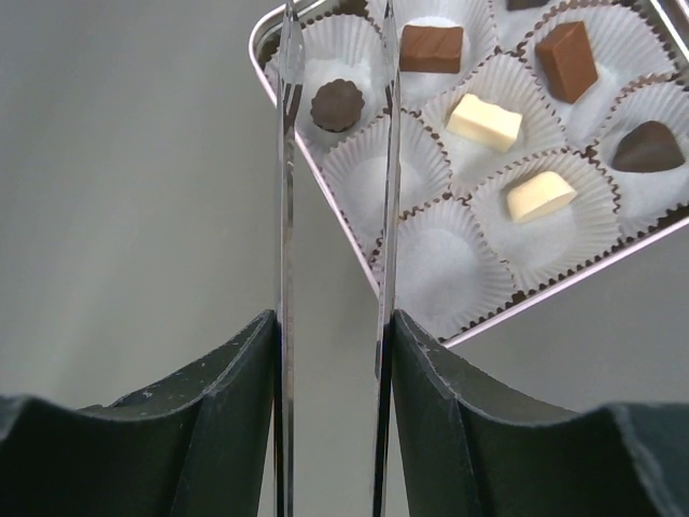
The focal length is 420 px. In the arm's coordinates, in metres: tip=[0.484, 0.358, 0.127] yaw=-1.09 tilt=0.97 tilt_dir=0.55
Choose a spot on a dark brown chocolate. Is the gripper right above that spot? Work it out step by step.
Dark brown chocolate: pixel (649, 150)
Going straight down, the gripper lands at: (353, 312)
Gap right in the picture ≈ 0.153 m
Gap up in the picture ≈ 0.084 m
Picture right, in the arm's axes = (cos(yaw), sin(yaw)) = (cos(-1.09), sin(-1.09)) = (0.462, -0.887)
Picture up, in the arm's axes = (-sin(yaw), cos(yaw)) = (0.887, 0.462)
Move = gap right × picture right + gap up × picture up = 0.153 × (0.462, -0.887) + 0.084 × (0.887, 0.462) = (0.145, -0.097) m
Target = tip + move = (0.484, 0.358) + (0.145, -0.097) = (0.629, 0.261) m
Length of the move = √(0.145² + (-0.097)²) = 0.174 m
Lined up (within 0.02 m)? 0.174 ≥ 0.02, so no
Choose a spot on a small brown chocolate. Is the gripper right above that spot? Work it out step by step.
Small brown chocolate: pixel (565, 56)
Going straight down, the gripper lands at: (353, 312)
Gap right in the picture ≈ 0.111 m
Gap up in the picture ≈ 0.130 m
Picture right, in the arm's axes = (cos(yaw), sin(yaw)) = (cos(-1.09), sin(-1.09)) = (0.462, -0.887)
Picture up, in the arm's axes = (-sin(yaw), cos(yaw)) = (0.887, 0.462)
Move = gap right × picture right + gap up × picture up = 0.111 × (0.462, -0.887) + 0.130 × (0.887, 0.462) = (0.167, -0.038) m
Target = tip + move = (0.484, 0.358) + (0.167, -0.038) = (0.651, 0.320) m
Length of the move = √(0.167² + (-0.038)²) = 0.171 m
Lined up (within 0.02 m)? 0.171 ≥ 0.02, so no
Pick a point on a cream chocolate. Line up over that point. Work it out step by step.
Cream chocolate: pixel (479, 121)
Going straight down, the gripper lands at: (353, 312)
Gap right in the picture ≈ 0.067 m
Gap up in the picture ≈ 0.099 m
Picture right, in the arm's axes = (cos(yaw), sin(yaw)) = (cos(-1.09), sin(-1.09)) = (0.462, -0.887)
Picture up, in the arm's axes = (-sin(yaw), cos(yaw)) = (0.887, 0.462)
Move = gap right × picture right + gap up × picture up = 0.067 × (0.462, -0.887) + 0.099 × (0.887, 0.462) = (0.119, -0.014) m
Target = tip + move = (0.484, 0.358) + (0.119, -0.014) = (0.603, 0.344) m
Length of the move = √(0.119² + (-0.014)²) = 0.120 m
Already lined up (within 0.02 m)? 0.120 ≥ 0.02, so no
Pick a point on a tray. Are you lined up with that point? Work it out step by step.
Tray: pixel (671, 24)
Going straight down, the gripper lands at: (353, 312)
Gap right in the picture ≈ 0.155 m
Gap up in the picture ≈ 0.138 m
Picture right, in the arm's axes = (cos(yaw), sin(yaw)) = (cos(-1.09), sin(-1.09)) = (0.462, -0.887)
Picture up, in the arm's axes = (-sin(yaw), cos(yaw)) = (0.887, 0.462)
Move = gap right × picture right + gap up × picture up = 0.155 × (0.462, -0.887) + 0.138 × (0.887, 0.462) = (0.194, -0.074) m
Target = tip + move = (0.484, 0.358) + (0.194, -0.074) = (0.678, 0.284) m
Length of the move = √(0.194² + (-0.074)²) = 0.208 m
Lined up (within 0.02 m)? 0.208 ≥ 0.02, so no
